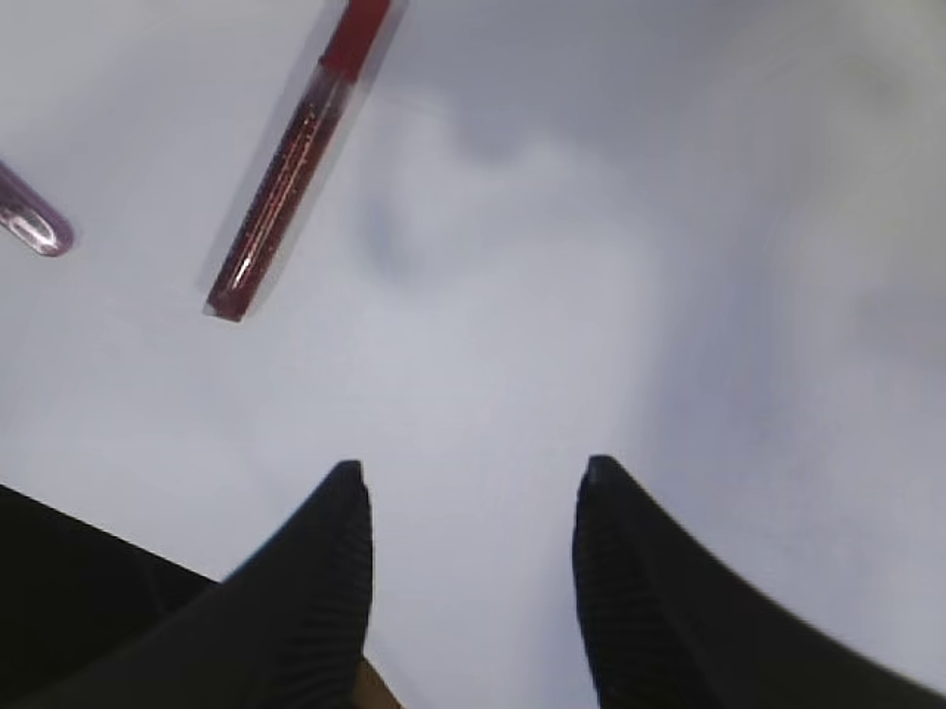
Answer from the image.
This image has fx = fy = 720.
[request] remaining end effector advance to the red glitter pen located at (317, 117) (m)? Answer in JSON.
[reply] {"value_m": 0.155}
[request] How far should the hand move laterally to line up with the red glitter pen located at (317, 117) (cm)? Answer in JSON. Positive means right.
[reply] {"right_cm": -4.8}
